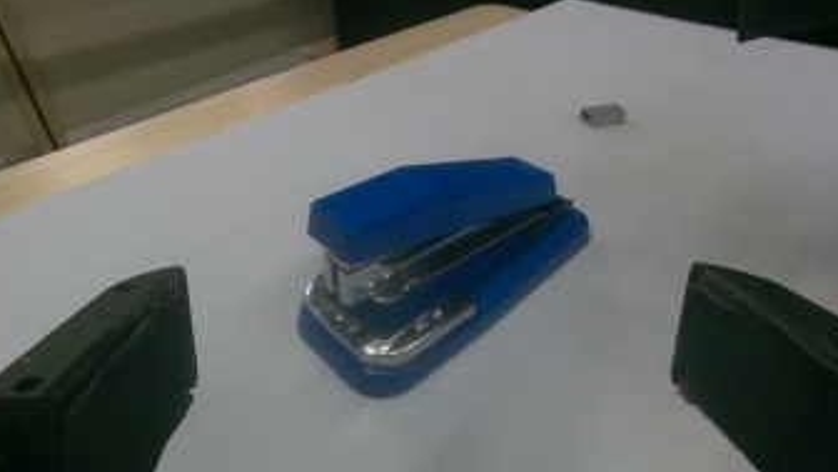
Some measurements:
**Question:** To shift a zoomed-in viewing window from the small grey staple block at (602, 116) over to the blue stapler at (402, 295), would the window move left or right?
**Answer:** Left

**Question:** Would it be accurate to say the blue stapler at (402, 295) is farther from the camera than the small grey staple block at (602, 116)?
**Answer:** No

**Question:** If you set aside whichever of the small grey staple block at (602, 116) and the blue stapler at (402, 295) is farther from the camera, is the small grey staple block at (602, 116) what remains?
**Answer:** No

**Question:** Suppose a gust pushed the blue stapler at (402, 295) rightward in the camera's view. Would that bring it nearer to the small grey staple block at (602, 116) side to side?
**Answer:** Yes

